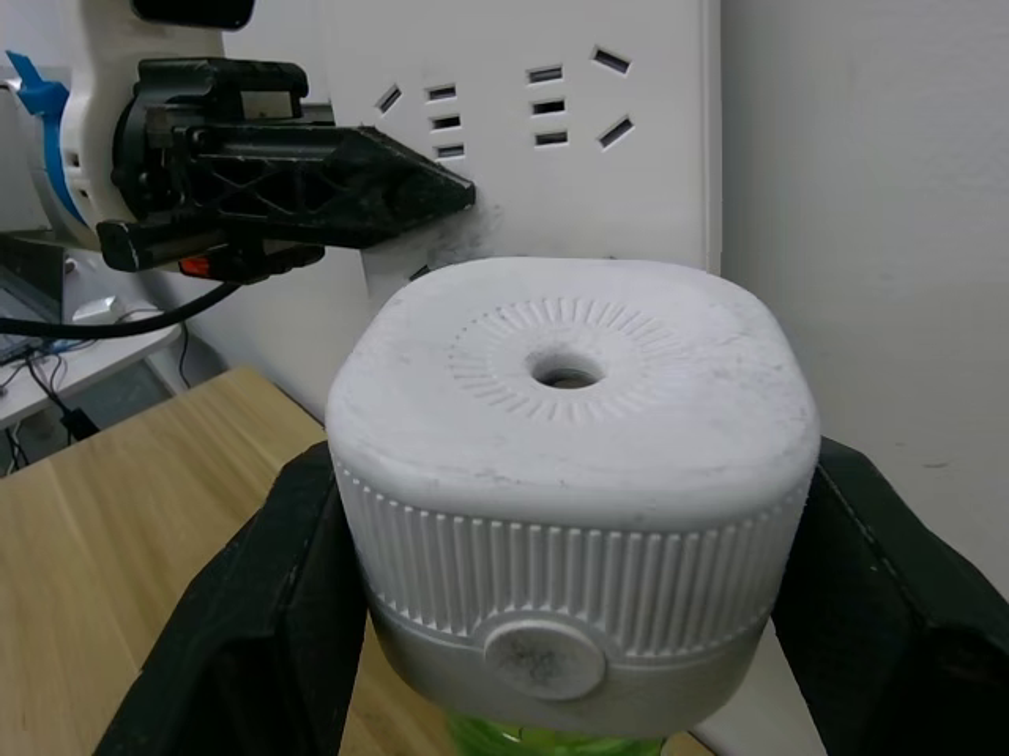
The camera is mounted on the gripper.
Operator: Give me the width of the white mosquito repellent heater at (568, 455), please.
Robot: 51 mm
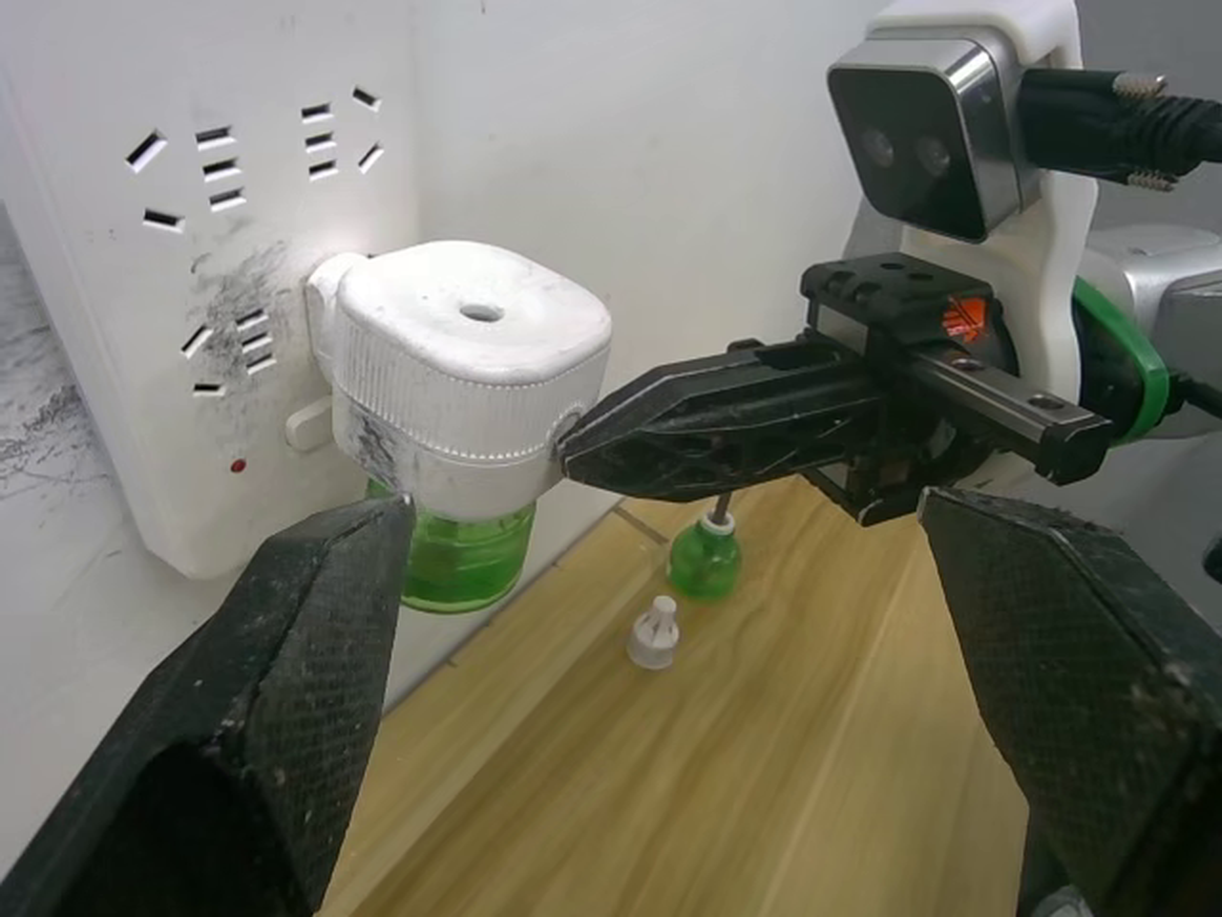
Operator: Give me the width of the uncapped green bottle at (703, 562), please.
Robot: 40 mm
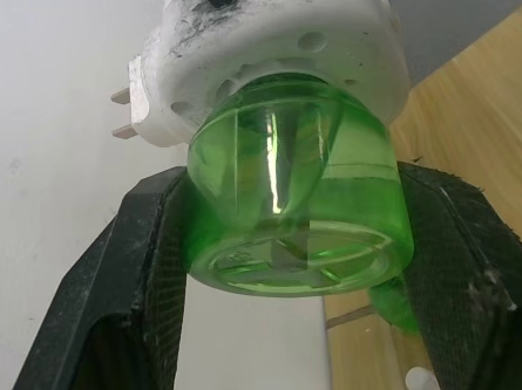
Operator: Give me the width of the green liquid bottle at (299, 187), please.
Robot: 37 mm
